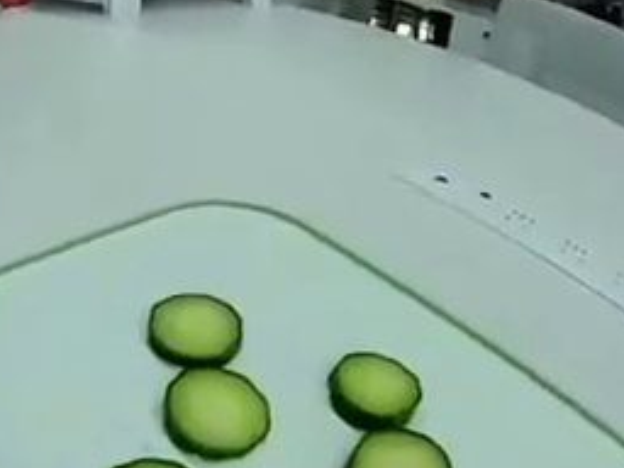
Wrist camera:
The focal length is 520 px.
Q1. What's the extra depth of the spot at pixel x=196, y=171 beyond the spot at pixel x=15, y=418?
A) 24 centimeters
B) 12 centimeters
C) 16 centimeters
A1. C

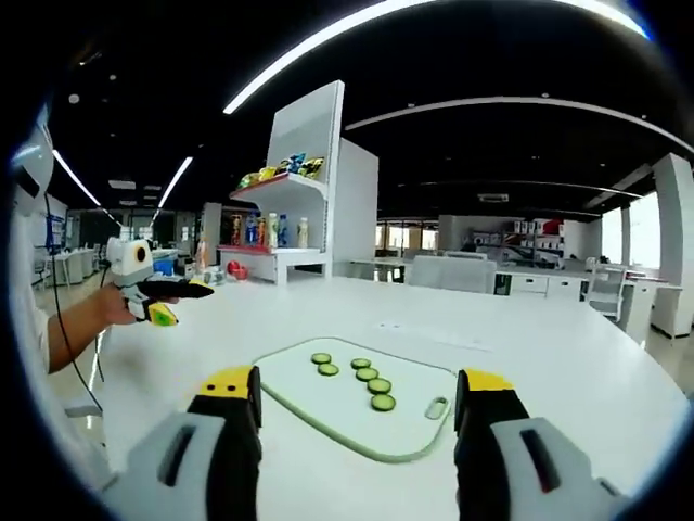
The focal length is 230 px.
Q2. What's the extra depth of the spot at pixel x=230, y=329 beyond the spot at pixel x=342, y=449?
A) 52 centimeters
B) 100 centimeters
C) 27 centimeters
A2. C

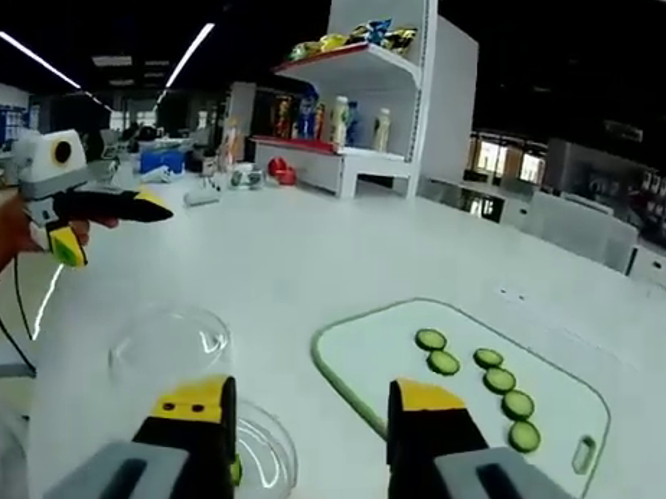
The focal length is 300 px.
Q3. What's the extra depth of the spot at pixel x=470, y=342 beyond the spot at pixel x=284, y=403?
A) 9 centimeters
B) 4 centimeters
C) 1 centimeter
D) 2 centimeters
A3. A

